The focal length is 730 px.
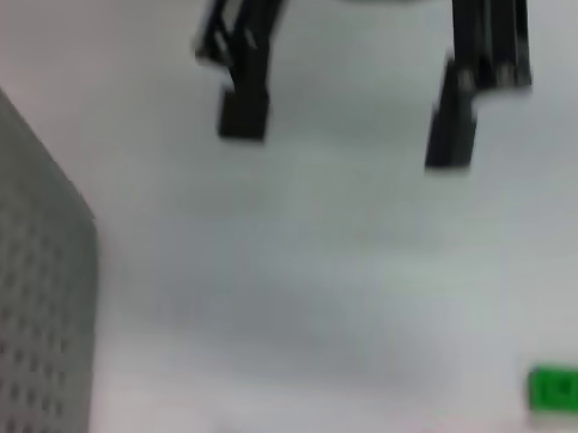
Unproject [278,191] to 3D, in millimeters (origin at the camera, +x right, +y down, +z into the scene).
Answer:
(-5, -11, 320)

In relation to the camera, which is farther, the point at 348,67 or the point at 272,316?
the point at 348,67

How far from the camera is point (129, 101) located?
0.350 m

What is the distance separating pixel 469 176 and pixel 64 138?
0.612ft

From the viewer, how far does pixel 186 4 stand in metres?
0.373

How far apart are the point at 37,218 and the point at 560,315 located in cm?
19.5

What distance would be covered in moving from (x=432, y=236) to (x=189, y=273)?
103 mm

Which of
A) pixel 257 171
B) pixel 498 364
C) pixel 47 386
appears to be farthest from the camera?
pixel 257 171

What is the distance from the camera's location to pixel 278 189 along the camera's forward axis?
1.052 ft

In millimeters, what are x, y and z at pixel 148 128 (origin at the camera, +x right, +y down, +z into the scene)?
(-65, -41, 342)

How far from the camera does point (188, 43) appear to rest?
14.23 inches

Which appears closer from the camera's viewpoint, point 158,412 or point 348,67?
point 158,412

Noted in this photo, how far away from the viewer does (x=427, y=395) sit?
275 mm

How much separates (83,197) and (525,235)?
0.594ft

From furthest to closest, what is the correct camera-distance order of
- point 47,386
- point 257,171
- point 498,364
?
point 257,171, point 498,364, point 47,386

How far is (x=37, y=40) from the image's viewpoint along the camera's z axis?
14.65 inches

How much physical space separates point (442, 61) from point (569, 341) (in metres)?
0.141

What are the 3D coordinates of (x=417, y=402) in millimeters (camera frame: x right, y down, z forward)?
(48, 70, 274)

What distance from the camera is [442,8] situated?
13.99 inches

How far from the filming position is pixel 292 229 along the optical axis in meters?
0.311

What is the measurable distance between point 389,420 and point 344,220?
8.4 cm

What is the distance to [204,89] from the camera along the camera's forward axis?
0.349m

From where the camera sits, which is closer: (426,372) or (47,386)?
(47,386)
